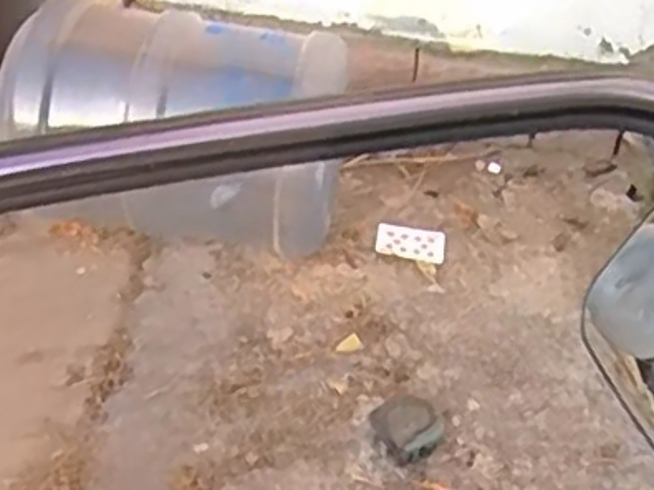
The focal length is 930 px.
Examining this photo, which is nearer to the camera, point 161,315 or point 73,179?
point 73,179

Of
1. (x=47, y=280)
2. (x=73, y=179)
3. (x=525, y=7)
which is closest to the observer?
(x=73, y=179)

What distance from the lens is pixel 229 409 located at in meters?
0.975

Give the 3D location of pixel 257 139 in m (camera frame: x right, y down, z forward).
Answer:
(-0.068, -0.104, 0.919)

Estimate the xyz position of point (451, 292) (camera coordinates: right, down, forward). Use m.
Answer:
(0.151, 0.058, 1.133)

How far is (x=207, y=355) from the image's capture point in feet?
3.380

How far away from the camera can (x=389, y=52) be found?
132.6 centimetres

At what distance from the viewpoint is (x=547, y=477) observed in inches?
37.12

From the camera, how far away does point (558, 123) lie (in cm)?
95.8

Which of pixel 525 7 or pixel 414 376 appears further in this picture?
pixel 525 7

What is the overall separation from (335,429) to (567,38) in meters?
0.670

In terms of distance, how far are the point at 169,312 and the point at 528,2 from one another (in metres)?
0.645

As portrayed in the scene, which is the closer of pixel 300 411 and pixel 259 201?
pixel 300 411

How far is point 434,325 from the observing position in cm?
109.1

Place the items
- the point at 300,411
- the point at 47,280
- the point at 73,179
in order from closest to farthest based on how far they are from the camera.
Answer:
the point at 73,179, the point at 300,411, the point at 47,280

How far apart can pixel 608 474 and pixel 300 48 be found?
1.822 ft

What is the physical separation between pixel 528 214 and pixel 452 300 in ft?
0.681

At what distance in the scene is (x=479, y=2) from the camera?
50.45 inches

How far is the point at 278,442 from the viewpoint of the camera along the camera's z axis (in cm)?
94.6

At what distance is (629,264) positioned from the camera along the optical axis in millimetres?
1298

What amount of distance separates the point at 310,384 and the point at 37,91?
44.1cm

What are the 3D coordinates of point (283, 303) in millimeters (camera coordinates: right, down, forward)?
(-51, 69, 1095)

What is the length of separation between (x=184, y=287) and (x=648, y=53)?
724 millimetres
